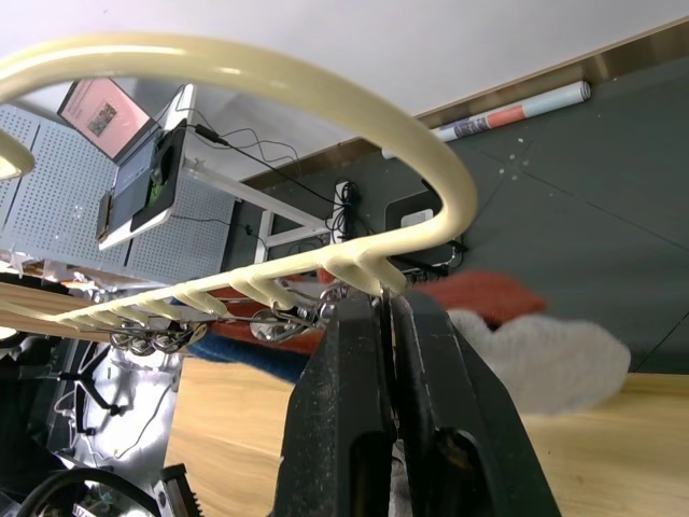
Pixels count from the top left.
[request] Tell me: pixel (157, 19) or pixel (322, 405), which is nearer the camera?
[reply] Pixel (322, 405).
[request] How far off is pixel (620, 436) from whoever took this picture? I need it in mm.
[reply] Approximately 248 mm.
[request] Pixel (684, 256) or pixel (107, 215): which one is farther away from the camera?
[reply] Pixel (107, 215).
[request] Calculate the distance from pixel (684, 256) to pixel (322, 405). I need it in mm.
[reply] Approximately 976 mm.
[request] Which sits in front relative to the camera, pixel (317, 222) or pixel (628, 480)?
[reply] Pixel (628, 480).
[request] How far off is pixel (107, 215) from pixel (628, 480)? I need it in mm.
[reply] Approximately 1458 mm.
